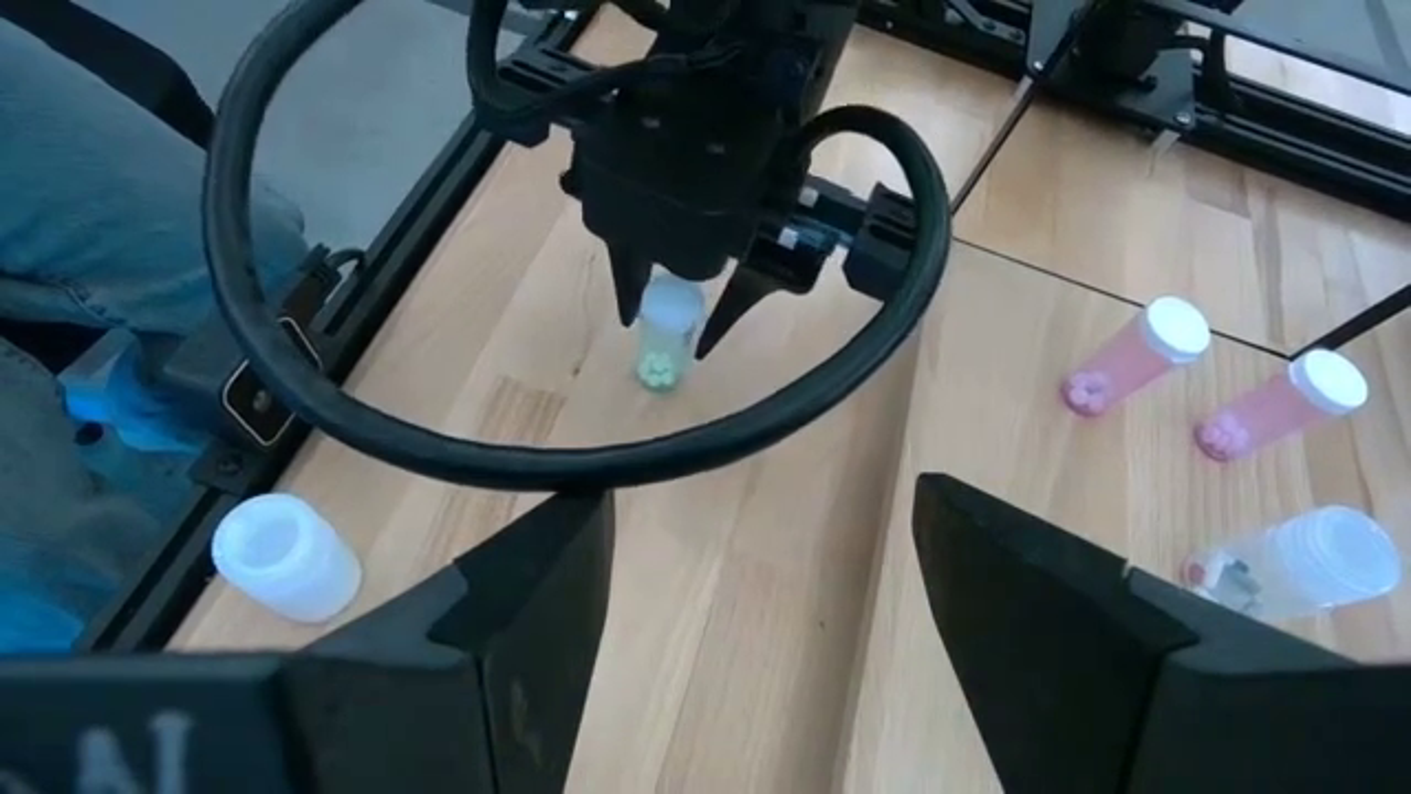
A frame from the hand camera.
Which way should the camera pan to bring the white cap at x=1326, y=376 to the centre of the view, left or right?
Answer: right
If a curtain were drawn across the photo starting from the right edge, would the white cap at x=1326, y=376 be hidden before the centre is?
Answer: yes
